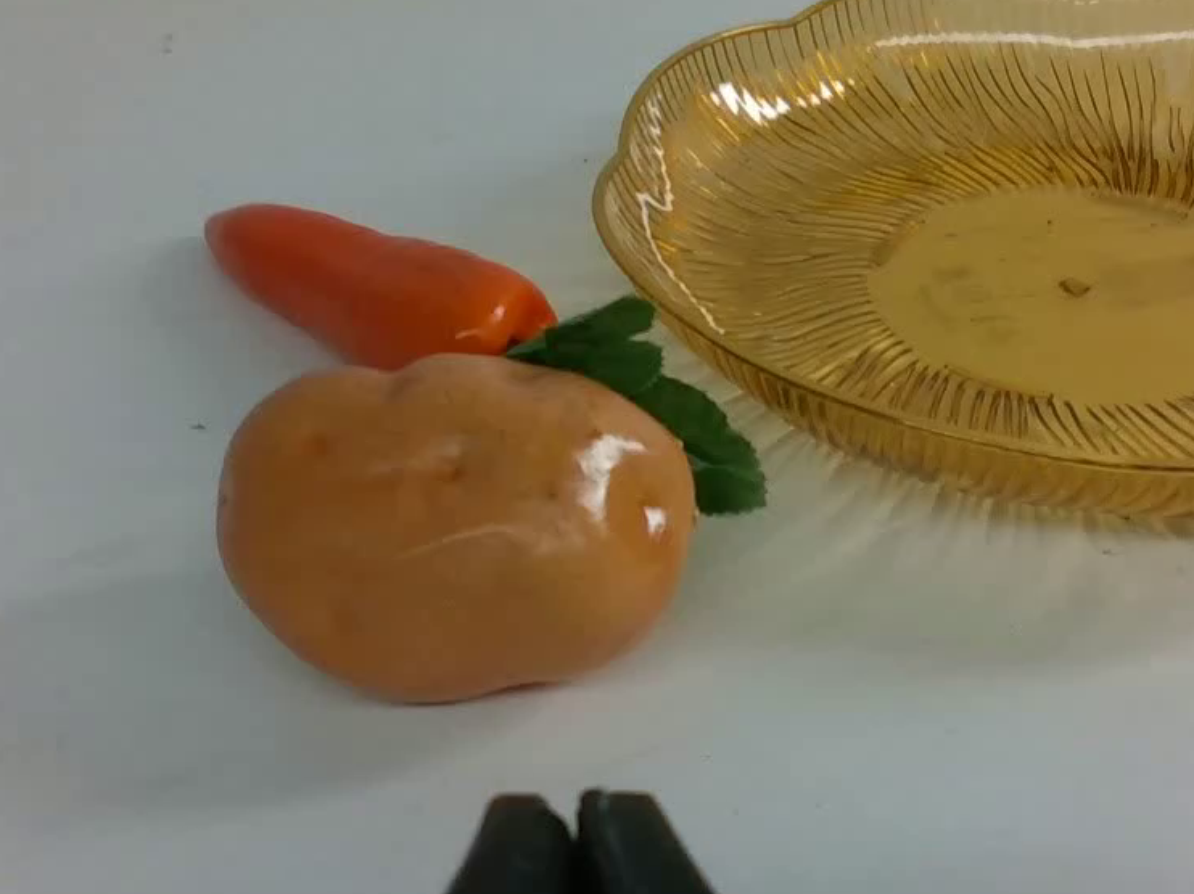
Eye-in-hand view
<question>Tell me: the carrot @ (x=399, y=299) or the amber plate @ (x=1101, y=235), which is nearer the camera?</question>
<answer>the carrot</answer>
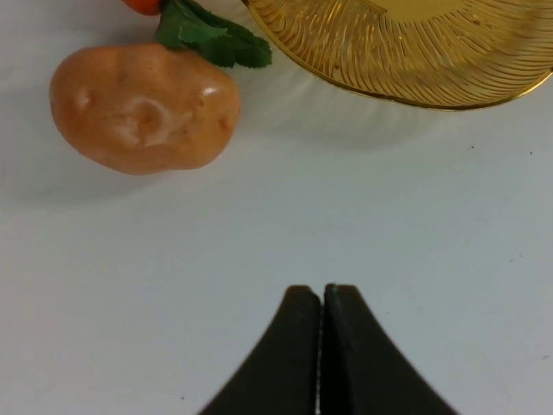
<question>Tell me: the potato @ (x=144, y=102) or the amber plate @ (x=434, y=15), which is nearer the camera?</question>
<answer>the potato</answer>
